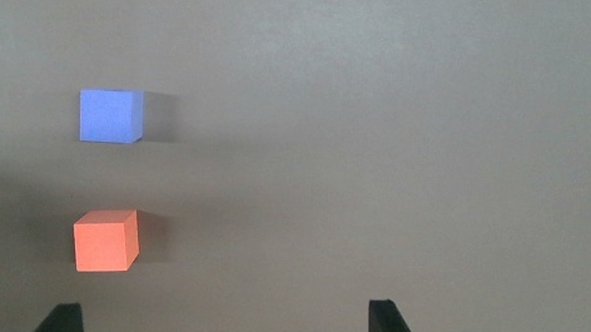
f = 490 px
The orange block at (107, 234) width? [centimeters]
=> 7.3 centimeters
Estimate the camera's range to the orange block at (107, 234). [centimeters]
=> 58.1 centimeters
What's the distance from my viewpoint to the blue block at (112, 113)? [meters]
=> 0.553 meters
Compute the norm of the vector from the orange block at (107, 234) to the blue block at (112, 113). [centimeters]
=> 14.8 centimeters
